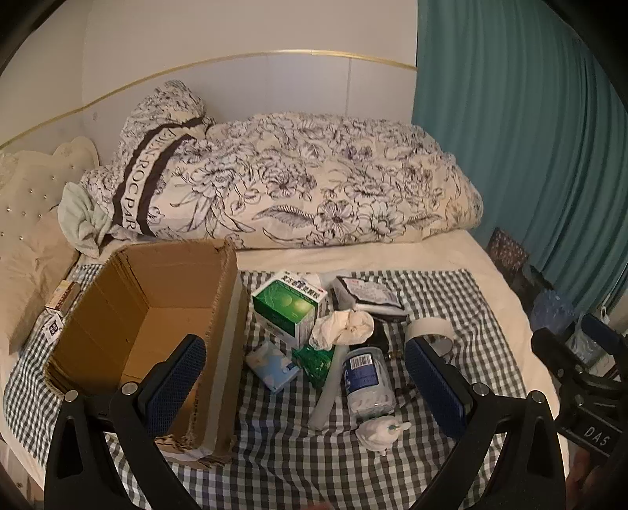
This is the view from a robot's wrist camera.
Question: closest to cam between the black packet at (369, 294) and the rolled floral duvet at (294, 181)?
Answer: black packet

Question: Am I right that the blue tissue pack at (273, 365) is closer to the camera than the checked cloth at (314, 463), or not? Yes or no?
Answer: No.

Question: ok so the small white figurine at (383, 432) and the green box at (287, 306), which one is further away from the camera in this shot
Answer: green box

Question: Need depth of pixel (298, 236) from the camera. (in meters) Round it.
Answer: 0.53

Question: Out of the crumpled tissue at (345, 328) and pixel (275, 244), which is closer in?
Answer: crumpled tissue at (345, 328)

Question: Tell me the distance from the viewpoint to pixel (269, 347). (in meters) Round it.
Answer: 0.35

